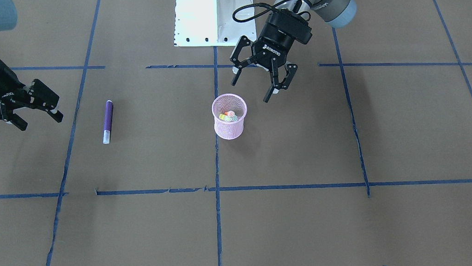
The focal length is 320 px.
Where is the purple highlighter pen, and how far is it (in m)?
(109, 110), 0.909 m
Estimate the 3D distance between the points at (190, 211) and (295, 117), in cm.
40.2
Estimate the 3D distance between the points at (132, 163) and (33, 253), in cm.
30.6
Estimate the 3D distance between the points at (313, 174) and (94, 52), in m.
0.76
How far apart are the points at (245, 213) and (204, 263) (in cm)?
15.5
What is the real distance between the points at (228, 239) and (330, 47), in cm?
69.8
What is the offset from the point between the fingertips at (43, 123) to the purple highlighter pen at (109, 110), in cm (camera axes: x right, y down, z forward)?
6.1, -5.5, 20.7
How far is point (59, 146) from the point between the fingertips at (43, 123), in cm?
17.8
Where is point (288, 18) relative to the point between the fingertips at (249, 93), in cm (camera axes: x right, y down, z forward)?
7.0, -11.9, -12.0
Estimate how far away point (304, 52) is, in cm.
103.7
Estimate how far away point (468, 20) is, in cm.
112.5
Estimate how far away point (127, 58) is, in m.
0.99
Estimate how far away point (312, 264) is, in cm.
76.8
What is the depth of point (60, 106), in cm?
91.6
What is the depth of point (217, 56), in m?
1.01
